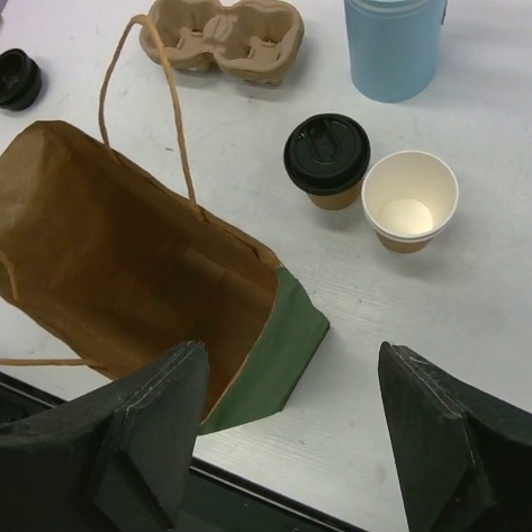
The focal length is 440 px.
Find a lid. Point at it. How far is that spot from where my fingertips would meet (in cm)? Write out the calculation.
Where the fingertips would meet: at (284, 324), depth ≈ 14.9 cm
Lid: at (326, 152), depth ≈ 44.0 cm
Forward = object depth - fingertip depth = 44.0 - 14.9 = 29.1 cm
Right of the fingertips ≈ 3.6 cm
Down from the fingertips ≈ -13.4 cm
Distance = sqrt(forward^2 + right^2 + down^2) = sqrt(29.1^2 + 3.6^2 + (-13.4)^2) = 32.2 cm
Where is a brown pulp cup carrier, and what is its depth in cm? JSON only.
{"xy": [252, 38], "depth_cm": 58.4}
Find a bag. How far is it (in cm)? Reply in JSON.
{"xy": [119, 264], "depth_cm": 45.3}
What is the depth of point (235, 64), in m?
0.540
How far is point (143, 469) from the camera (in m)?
0.081
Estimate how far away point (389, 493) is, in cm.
44.4
